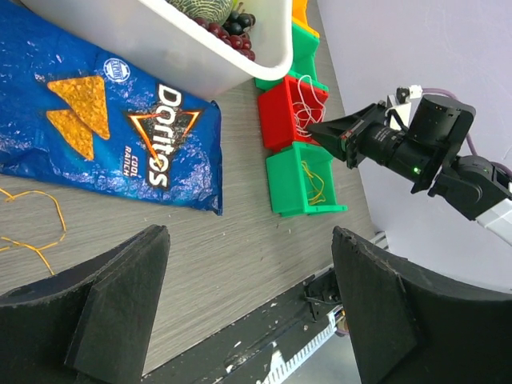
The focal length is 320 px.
[request] does the blue chip bag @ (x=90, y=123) fall within 70 centimeters of gripper tips
[reply] Yes.
[request] how much further does the gripper need to advance to be level with the white tub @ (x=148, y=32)
Use centimeters.
[reply] Still 26 centimeters.
[request] Is the melon less than 20 centimeters from the gripper's fingertips?
[reply] No.
[request] My fingers vs the white tub: how far apart, left to right (centimeters)?
[reply] 11 centimeters left to line up with the white tub.
